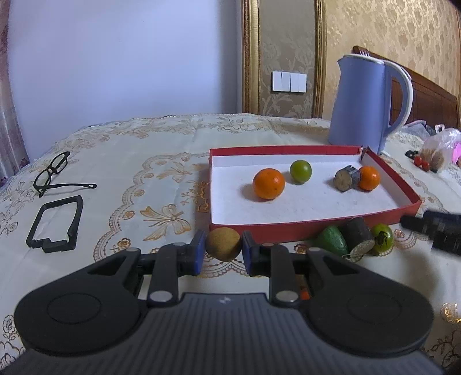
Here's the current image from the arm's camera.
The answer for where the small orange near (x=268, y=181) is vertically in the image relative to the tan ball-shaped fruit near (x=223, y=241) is up.
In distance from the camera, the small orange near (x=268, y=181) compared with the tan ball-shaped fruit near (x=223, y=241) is farther.
